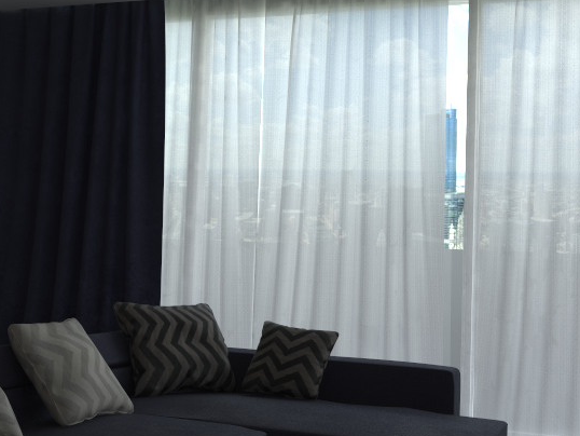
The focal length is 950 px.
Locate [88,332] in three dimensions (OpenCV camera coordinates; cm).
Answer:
(-125, 71, 591)

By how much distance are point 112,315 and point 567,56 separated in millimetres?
3063

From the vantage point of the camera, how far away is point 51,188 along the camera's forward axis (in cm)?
605

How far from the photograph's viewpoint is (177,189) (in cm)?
584

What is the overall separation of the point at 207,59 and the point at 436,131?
1.52 meters

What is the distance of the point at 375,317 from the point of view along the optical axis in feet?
17.7

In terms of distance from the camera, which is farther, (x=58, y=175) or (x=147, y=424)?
(x=58, y=175)

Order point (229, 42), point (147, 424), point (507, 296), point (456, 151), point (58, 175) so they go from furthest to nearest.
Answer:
point (58, 175) > point (229, 42) > point (456, 151) > point (507, 296) > point (147, 424)

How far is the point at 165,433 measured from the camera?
3647 mm

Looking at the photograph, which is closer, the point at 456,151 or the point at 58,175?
the point at 456,151

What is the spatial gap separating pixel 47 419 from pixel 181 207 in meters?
2.19

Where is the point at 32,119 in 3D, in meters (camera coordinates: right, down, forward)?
(-1.67, -0.64, 6.13)

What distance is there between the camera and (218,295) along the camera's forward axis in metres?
5.72

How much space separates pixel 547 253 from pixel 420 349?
0.86 m

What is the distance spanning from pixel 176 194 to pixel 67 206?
71cm

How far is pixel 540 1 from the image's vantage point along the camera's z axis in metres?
5.06

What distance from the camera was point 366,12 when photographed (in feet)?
17.8

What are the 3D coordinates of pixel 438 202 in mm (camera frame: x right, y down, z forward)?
(814, -88, 5261)

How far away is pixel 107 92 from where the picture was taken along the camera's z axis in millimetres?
5951

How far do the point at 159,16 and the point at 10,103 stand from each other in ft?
3.90

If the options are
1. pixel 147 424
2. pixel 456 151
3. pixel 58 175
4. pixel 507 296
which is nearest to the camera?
pixel 147 424

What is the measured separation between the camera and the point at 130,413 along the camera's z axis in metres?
4.06

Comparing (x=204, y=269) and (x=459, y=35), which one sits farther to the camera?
(x=204, y=269)
